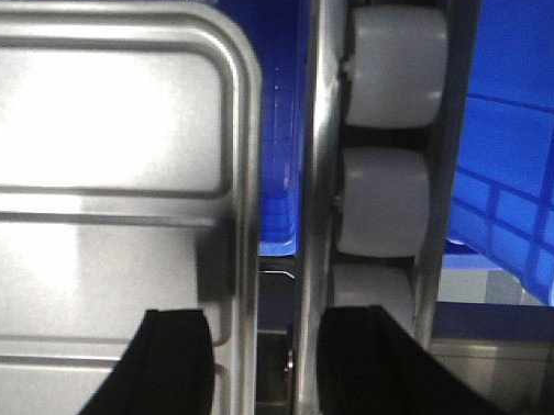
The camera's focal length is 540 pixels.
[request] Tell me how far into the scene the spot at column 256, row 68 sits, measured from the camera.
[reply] 4.9 inches
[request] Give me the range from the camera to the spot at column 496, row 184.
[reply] 17.5 inches
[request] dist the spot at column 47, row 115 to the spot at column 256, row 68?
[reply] 2.0 inches
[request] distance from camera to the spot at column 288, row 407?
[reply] 7.6 inches
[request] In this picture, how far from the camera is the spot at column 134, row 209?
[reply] 5.4 inches
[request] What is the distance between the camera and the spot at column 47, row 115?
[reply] 5.1 inches
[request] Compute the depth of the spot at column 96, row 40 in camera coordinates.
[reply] 4.9 inches
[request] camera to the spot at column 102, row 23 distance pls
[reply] 4.8 inches
